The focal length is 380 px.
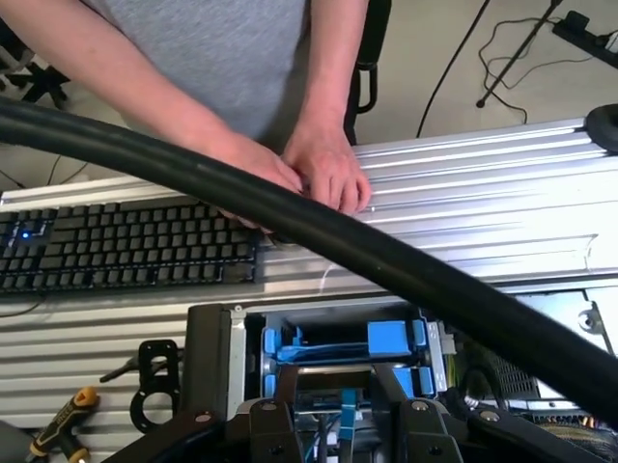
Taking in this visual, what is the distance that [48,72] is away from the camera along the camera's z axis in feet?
6.244

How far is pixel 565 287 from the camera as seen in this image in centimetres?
24.4

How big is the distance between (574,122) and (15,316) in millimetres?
781

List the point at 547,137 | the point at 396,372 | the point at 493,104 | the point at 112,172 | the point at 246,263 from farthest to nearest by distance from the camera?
the point at 112,172
the point at 493,104
the point at 547,137
the point at 246,263
the point at 396,372

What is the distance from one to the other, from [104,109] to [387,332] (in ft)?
6.958

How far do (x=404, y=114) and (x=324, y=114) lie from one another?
1281 mm

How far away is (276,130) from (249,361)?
1.297ft

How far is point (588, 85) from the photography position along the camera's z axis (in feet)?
5.051

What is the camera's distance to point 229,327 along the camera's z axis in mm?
272

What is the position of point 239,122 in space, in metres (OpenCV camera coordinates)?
(-0.097, -0.160, 0.537)

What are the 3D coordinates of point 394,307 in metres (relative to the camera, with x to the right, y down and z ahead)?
(0.061, 0.050, 0.268)

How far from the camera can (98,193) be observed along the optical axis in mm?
565

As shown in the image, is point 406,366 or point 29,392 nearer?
point 406,366

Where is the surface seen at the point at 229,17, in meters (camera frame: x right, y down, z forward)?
(-0.088, -0.242, 0.417)

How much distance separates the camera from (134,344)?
465 millimetres

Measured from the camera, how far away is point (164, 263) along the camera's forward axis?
47.1 cm

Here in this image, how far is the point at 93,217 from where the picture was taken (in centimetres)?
51.3

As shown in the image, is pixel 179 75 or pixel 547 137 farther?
pixel 547 137

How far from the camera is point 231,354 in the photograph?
0.263 meters

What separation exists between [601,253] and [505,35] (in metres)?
1.707

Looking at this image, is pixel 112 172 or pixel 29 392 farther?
pixel 112 172

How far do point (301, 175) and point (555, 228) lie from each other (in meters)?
0.301

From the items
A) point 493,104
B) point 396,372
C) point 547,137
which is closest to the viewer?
point 396,372
